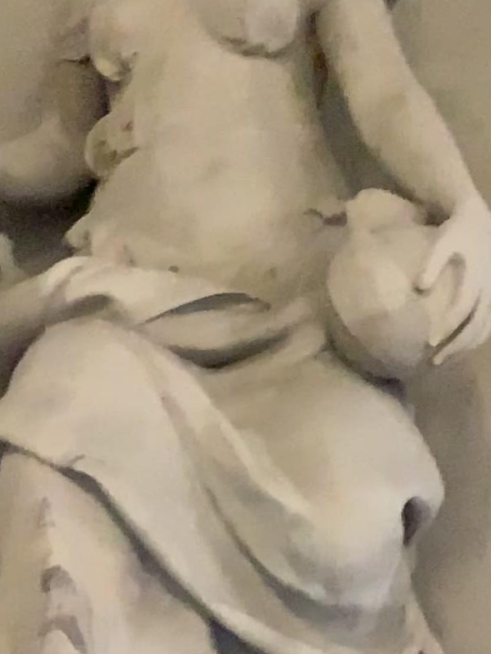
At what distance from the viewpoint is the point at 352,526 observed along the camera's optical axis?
257 centimetres

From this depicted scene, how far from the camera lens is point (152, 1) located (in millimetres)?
3362

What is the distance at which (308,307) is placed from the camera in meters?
2.91

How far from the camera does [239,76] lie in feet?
10.7

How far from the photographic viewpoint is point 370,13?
3.27m

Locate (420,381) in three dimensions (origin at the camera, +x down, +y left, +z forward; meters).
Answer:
(0.15, -0.49, 3.67)

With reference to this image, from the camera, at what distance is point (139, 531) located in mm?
2487

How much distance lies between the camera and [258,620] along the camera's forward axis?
261 centimetres

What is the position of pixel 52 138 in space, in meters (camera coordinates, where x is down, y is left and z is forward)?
(-0.51, 0.52, 3.77)

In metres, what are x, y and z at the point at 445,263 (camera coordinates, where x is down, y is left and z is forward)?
(-0.13, -0.40, 2.68)

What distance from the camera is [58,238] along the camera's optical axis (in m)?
3.73

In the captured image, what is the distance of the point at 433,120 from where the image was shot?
305 centimetres
